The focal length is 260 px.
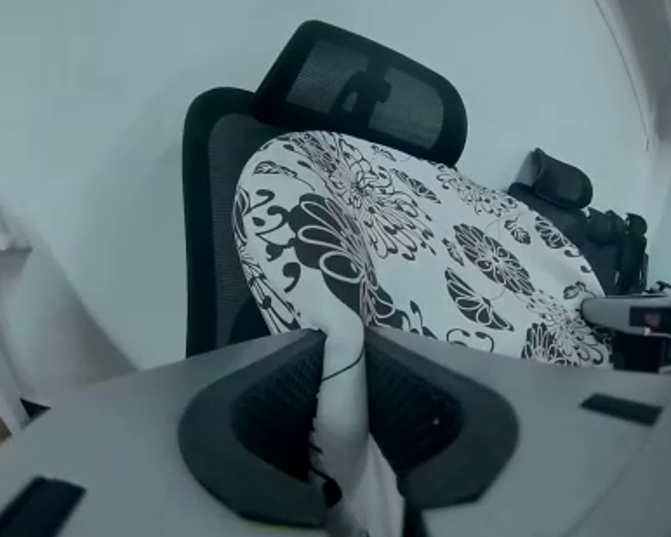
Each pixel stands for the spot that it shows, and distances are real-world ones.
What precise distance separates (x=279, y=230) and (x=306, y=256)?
17mm

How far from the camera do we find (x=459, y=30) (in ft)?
0.815

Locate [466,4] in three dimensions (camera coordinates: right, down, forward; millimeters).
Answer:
(197, -365, 230)

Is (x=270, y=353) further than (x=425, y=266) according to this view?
No

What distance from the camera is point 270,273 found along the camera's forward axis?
11.0cm

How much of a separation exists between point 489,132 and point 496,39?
0.159 m

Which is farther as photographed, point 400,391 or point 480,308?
point 480,308

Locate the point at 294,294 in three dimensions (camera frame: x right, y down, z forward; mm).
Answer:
(-16, 11, 107)

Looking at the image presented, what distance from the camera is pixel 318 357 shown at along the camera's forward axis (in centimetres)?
10.0

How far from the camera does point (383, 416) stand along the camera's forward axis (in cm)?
9.5

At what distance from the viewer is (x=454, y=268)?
191 mm

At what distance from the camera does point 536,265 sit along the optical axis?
0.791 ft

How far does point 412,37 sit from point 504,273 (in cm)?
29.5

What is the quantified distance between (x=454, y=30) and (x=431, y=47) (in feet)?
0.188

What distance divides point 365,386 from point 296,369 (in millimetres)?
32

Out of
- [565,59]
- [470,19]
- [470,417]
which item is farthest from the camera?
[565,59]

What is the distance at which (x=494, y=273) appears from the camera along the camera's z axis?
0.212 m

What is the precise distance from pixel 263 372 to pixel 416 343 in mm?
53

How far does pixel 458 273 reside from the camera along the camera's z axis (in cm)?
19.0

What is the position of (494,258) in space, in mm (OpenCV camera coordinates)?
(146, -4, 224)

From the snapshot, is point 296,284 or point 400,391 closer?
point 400,391

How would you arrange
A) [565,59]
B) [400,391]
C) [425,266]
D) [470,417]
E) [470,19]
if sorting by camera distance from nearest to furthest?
[470,417] → [400,391] → [425,266] → [470,19] → [565,59]

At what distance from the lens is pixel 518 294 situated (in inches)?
8.27
